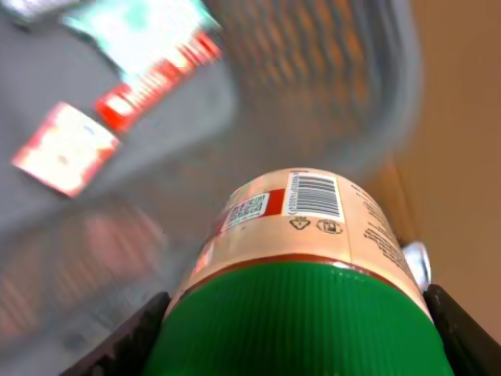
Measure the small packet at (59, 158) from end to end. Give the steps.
True size ≈ 7.8 cm
Endpoints: (41, 182), (92, 119)
Size in the image = sqrt((92 - 41)^2 + (182 - 119)^2) = 81 px
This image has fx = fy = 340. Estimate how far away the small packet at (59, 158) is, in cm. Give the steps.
Depth = focal length * true size / size in the image = 340 * 7.8 / 81 = 32.7 cm
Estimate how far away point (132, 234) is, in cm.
41.3
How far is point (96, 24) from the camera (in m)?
0.330
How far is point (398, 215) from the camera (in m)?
0.687
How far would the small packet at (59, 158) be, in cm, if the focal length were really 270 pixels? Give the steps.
Depth = focal length * true size / size in the image = 270 * 7.8 / 81 = 26.0 cm
